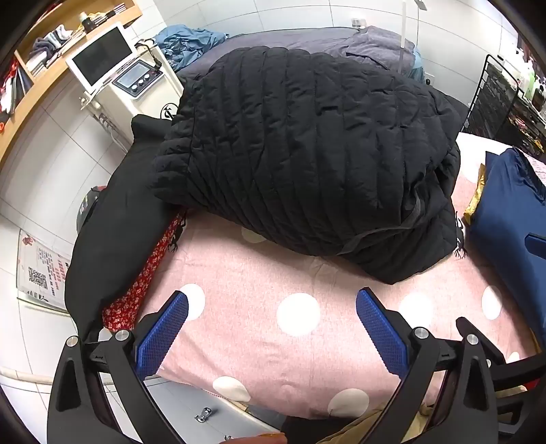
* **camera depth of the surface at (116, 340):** 5.6 cm
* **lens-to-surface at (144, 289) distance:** 31.6 cm
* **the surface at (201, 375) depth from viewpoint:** 23.0 cm
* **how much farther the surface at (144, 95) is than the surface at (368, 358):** 54.3 cm
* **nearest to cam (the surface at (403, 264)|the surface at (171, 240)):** The surface at (403, 264)
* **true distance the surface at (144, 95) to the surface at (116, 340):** 108.9 cm
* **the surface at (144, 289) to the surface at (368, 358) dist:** 36.0 cm
